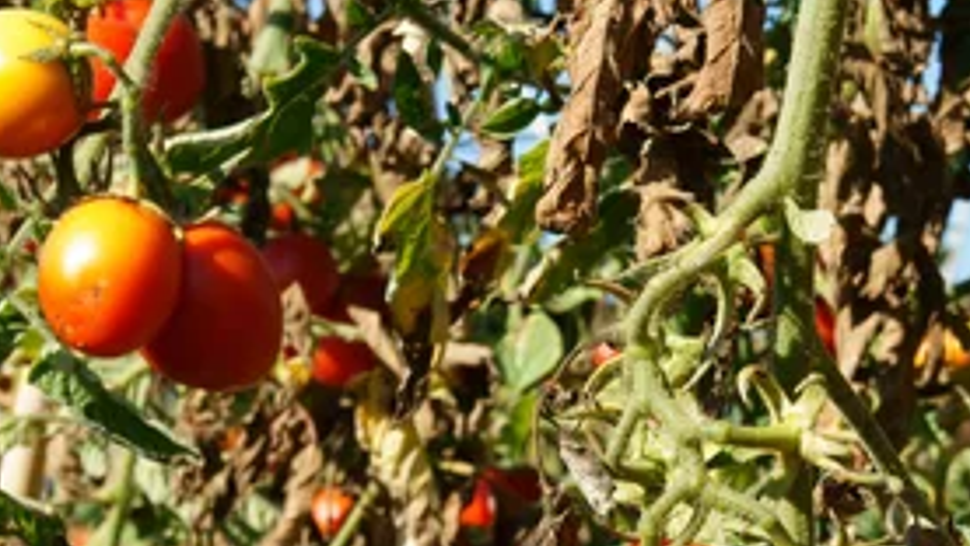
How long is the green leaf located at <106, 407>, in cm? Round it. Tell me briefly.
Estimated 6 centimetres.
